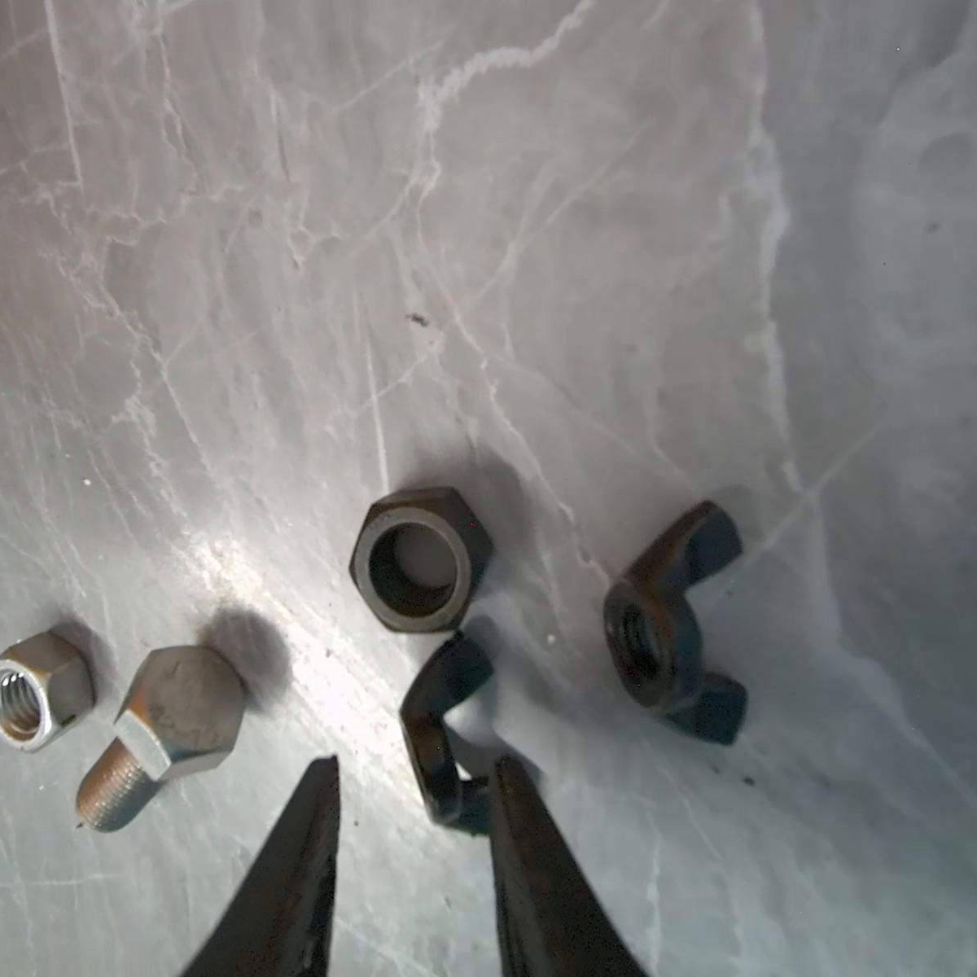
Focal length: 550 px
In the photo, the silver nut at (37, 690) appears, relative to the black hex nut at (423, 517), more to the left.
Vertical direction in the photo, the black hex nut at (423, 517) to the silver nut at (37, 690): down.
